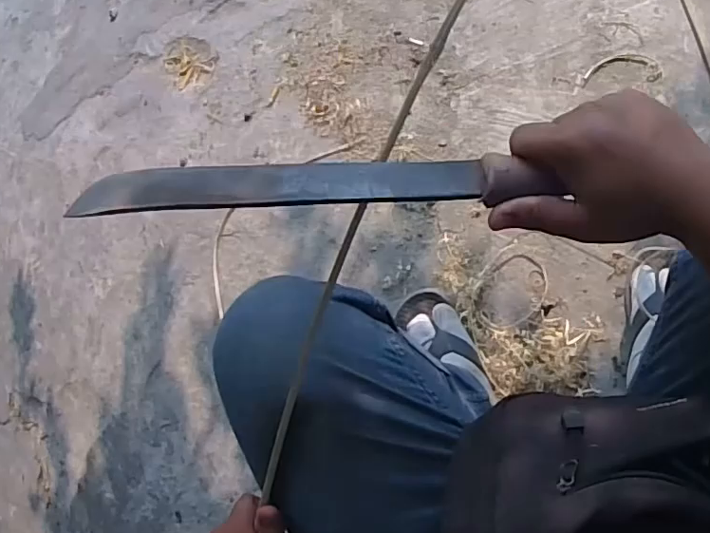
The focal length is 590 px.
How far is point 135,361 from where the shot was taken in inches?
37.51

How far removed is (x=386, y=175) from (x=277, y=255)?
0.579 metres

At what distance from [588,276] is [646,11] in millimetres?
461

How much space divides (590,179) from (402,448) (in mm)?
244

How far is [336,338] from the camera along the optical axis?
1.472 ft

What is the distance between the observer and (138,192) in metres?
0.369

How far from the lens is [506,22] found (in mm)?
878

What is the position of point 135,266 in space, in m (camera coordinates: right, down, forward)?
(-0.395, 0.009, 0.989)

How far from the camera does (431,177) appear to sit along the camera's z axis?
13.77 inches

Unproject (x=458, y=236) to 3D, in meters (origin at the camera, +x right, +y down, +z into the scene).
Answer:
(0.150, -0.043, 0.835)

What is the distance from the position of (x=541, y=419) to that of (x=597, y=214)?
12.7 centimetres

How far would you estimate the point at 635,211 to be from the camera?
1.005 ft

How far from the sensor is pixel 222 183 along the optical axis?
358mm

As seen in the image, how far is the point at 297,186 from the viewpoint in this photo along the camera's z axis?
351 mm

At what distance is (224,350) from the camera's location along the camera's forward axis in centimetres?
45.2

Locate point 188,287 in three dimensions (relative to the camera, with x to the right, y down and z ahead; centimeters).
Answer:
(-28.1, 3.9, 94.8)
